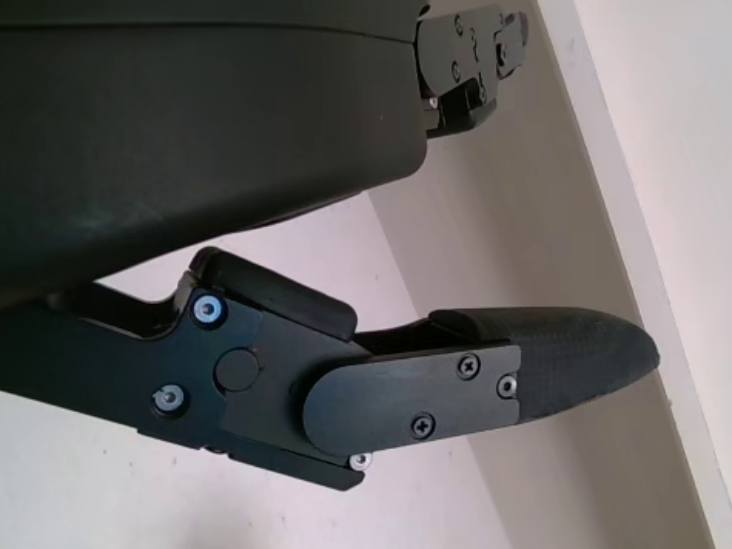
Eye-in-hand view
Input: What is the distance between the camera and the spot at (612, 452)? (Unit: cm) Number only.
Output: 56.7
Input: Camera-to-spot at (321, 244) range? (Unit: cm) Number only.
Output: 43.0
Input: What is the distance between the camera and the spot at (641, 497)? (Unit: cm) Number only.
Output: 57.6
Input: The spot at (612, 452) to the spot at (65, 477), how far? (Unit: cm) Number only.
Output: 50.4
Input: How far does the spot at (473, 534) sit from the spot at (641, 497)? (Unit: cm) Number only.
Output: 19.8
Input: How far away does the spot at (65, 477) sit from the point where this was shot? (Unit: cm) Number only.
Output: 21.0
